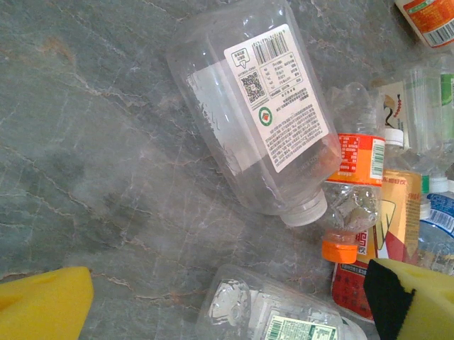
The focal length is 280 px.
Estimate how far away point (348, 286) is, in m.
0.26
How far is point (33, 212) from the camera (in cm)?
15.9
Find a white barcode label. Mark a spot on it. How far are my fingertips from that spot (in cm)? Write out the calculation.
Where the fingertips would meet: at (227, 273), depth ≈ 9.4 cm
White barcode label: at (289, 106), depth ≈ 19.3 cm
Forward = object depth - fingertip depth = 19.3 - 9.4 = 9.9 cm
Right of the fingertips ≈ 4.5 cm
Down from the fingertips ≈ -7.9 cm
Total distance = sqrt(forward^2 + right^2 + down^2) = sqrt(9.9^2 + 4.5^2 + (-7.9)^2) = 13.4 cm
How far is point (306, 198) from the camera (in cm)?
20.4
